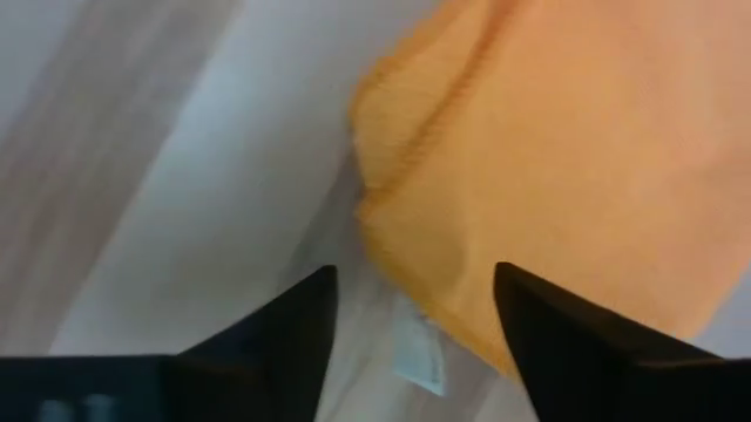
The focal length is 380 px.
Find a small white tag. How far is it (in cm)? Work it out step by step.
Pixel: (418, 353)
Edges: (394, 345), (440, 345)
Size in pixels = 440 − 394 = 46 px
Actual size ≈ 1.6 cm
Distance = focal length × actual size ÷ size in pixels = 380 × 1.6 ÷ 46 = 13.2 cm
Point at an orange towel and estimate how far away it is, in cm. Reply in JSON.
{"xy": [552, 116], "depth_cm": 12.5}
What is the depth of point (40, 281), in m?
0.095
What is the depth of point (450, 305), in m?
0.124
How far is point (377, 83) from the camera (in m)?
0.110
